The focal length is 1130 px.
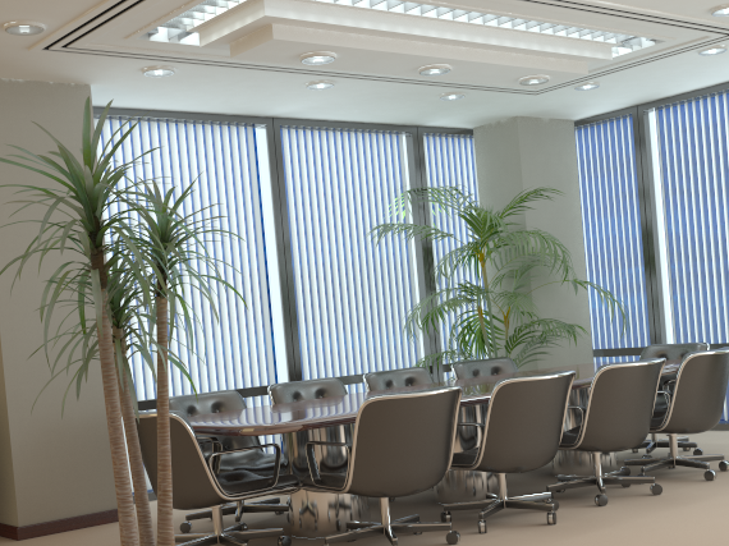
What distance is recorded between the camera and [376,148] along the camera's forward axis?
10.6 metres

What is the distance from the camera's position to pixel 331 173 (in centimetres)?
1018

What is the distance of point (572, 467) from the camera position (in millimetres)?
7939

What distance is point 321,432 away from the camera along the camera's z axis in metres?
6.51

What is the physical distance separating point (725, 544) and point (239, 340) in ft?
16.6

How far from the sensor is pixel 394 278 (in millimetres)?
10551

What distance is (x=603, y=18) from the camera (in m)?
7.26

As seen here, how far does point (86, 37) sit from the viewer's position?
6.77 m

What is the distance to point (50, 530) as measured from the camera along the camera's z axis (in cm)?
750

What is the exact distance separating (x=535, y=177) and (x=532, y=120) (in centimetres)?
53

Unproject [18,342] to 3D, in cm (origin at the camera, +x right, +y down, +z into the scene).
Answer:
(-228, 46, 753)

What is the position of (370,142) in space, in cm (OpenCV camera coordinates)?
(6, -120, 1056)

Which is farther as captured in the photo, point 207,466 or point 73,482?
point 73,482

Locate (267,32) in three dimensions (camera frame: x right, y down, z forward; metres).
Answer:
(-0.54, -1.35, 6.50)

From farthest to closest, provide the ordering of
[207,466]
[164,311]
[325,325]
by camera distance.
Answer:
[325,325] → [207,466] → [164,311]

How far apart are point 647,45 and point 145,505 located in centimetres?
562

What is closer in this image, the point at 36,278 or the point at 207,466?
the point at 207,466

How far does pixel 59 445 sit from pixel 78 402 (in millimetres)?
321

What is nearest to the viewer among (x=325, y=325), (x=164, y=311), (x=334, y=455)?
(x=164, y=311)

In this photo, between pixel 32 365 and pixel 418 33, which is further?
pixel 32 365

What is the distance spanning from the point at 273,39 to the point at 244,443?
2.67 m

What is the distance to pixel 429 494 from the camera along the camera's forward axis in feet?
25.5

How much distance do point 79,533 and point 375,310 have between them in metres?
3.80
